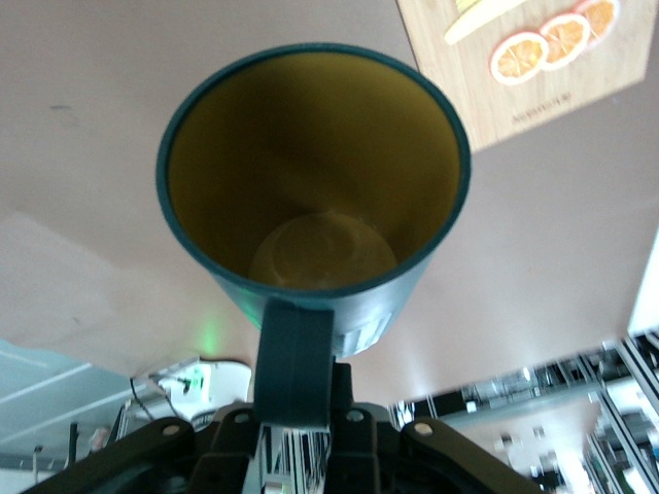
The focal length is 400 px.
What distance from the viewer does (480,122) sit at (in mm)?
497

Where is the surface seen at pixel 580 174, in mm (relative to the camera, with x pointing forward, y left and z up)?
(623, -389, 121)

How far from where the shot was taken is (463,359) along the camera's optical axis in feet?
3.913

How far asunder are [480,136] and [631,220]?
1.469 ft

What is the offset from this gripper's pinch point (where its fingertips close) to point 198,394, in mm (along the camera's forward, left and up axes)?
(751, 299, -268)

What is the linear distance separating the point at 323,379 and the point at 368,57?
94mm

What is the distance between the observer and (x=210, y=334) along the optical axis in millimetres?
853

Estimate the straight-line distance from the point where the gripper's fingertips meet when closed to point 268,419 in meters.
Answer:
0.069

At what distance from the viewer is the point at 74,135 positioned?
45.0cm

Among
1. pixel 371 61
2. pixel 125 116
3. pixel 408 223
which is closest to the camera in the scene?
pixel 371 61

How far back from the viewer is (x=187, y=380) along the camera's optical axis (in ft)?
3.063

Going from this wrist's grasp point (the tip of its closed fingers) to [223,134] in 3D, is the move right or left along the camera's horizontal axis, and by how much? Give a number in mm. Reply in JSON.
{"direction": "left", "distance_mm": 25}

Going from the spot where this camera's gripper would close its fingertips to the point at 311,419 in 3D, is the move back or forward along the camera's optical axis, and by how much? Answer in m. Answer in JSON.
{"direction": "back", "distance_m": 0.067}

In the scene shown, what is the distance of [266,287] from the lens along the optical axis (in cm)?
9.4

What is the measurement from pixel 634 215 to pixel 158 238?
0.833 meters

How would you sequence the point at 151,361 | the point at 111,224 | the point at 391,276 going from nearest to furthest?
the point at 391,276, the point at 111,224, the point at 151,361

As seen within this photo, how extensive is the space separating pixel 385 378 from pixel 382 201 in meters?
1.140

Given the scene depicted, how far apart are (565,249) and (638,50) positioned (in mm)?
423

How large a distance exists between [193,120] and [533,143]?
0.557m

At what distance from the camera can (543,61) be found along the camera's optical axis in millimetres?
433

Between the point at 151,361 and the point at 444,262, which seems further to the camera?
the point at 151,361

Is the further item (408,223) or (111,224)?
(111,224)

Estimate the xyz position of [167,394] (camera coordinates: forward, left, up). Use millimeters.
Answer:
(971, 405, -351)

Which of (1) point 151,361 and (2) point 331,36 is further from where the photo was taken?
(1) point 151,361

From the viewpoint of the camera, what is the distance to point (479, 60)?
429 mm

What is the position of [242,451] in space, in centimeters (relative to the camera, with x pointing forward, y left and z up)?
(9.8, 2.2, -5.0)

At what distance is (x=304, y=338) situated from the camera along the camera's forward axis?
0.328 feet
